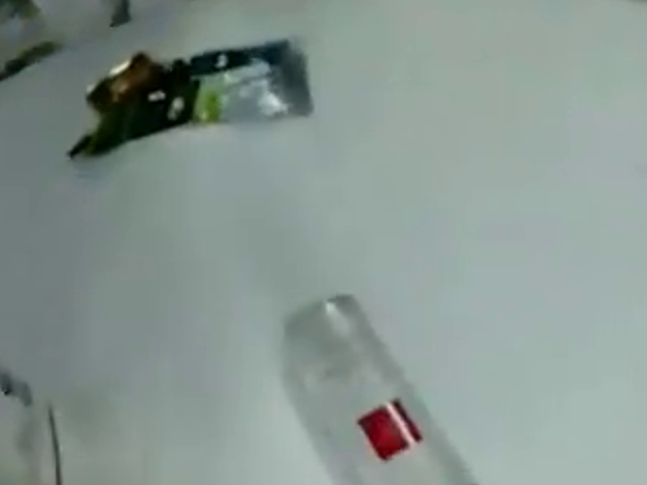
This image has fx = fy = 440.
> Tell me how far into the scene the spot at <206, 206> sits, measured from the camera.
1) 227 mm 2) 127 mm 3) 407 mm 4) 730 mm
1)
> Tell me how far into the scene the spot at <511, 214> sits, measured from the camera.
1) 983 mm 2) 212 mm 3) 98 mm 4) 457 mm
2)
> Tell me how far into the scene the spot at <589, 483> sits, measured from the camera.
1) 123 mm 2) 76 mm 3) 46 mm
1)
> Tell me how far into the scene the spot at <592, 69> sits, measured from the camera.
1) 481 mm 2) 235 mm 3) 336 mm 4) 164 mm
3)
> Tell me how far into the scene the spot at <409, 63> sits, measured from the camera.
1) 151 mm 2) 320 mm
2)
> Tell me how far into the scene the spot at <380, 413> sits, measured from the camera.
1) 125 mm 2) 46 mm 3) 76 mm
1)
